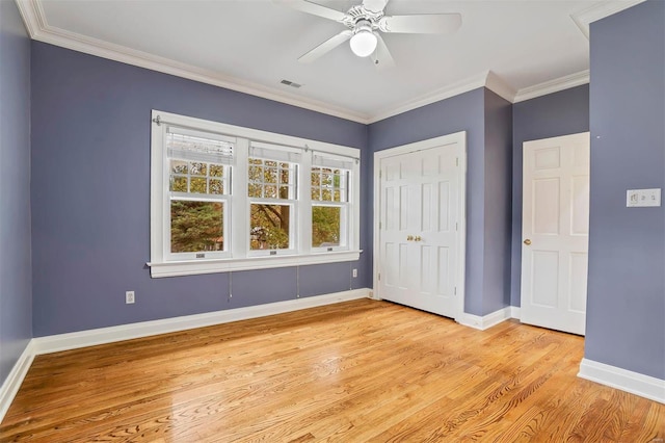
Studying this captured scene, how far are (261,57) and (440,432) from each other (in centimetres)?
325

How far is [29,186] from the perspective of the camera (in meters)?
2.54

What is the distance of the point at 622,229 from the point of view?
2.20m

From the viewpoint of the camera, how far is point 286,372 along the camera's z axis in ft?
7.83

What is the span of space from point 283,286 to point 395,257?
1555mm

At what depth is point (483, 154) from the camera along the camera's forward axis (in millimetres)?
3418

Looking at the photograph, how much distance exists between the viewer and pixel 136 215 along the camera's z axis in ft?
9.94

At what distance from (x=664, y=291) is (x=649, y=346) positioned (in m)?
0.38

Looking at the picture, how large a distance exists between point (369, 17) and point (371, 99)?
1.98 meters

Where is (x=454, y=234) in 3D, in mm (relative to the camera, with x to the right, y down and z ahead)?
(1393, 148, 3646)

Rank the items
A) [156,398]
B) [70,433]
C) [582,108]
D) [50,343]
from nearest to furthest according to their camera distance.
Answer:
1. [70,433]
2. [156,398]
3. [50,343]
4. [582,108]

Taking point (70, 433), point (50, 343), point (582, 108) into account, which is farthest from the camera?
point (582, 108)

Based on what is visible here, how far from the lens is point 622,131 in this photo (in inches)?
86.8

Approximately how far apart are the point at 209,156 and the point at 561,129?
3770 millimetres

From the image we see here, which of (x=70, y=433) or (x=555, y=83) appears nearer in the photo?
(x=70, y=433)

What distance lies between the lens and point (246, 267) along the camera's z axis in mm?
3633

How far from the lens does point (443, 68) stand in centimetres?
319

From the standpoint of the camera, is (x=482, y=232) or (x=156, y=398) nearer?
(x=156, y=398)

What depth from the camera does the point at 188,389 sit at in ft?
6.99

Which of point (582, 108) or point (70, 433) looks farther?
point (582, 108)

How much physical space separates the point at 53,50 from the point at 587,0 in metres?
4.12

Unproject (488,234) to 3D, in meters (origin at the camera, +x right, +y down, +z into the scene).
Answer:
(1.70, 0.14, 3.47)

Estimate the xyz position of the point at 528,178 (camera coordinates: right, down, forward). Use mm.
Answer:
(2197, -484, 3586)
